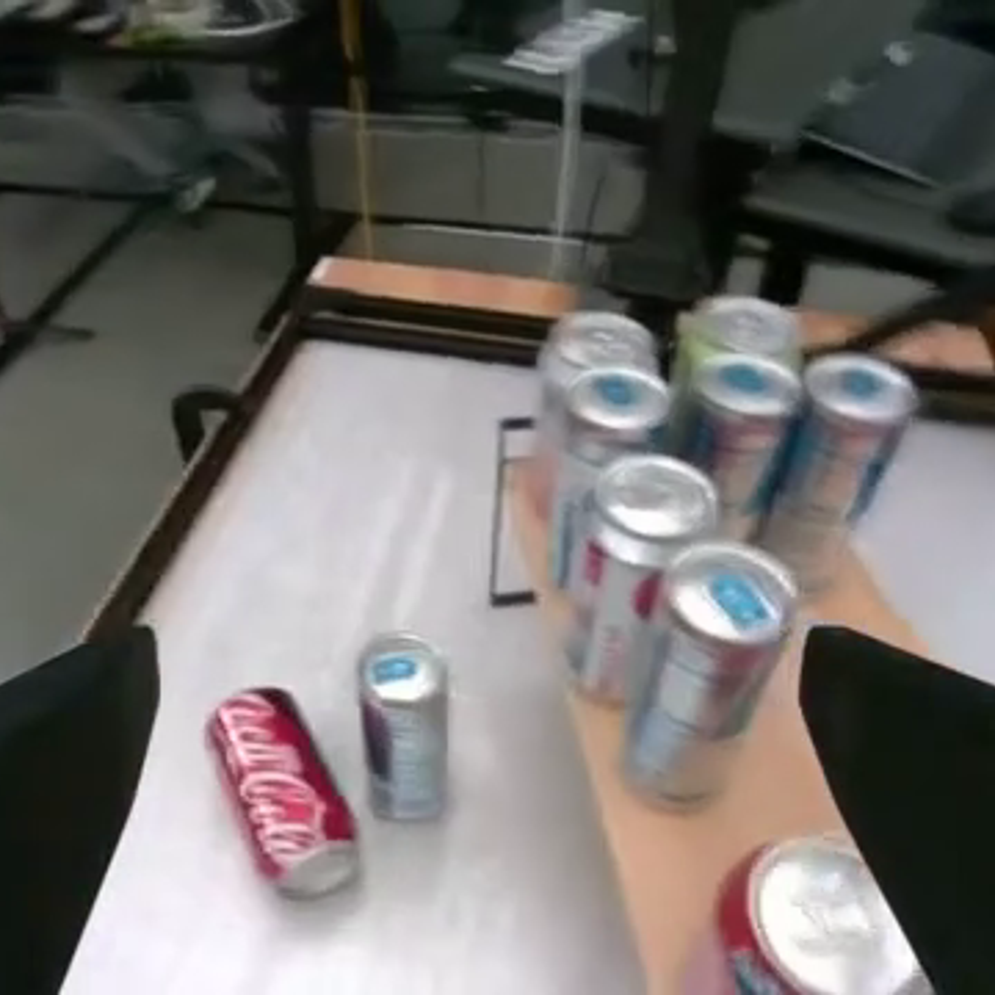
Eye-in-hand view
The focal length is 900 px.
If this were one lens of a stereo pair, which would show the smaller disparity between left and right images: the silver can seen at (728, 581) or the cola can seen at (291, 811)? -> the cola can
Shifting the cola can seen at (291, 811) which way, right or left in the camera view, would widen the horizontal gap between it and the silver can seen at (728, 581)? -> left
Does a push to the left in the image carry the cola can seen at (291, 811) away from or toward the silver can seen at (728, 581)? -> away from
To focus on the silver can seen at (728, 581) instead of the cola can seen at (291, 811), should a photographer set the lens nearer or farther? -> nearer
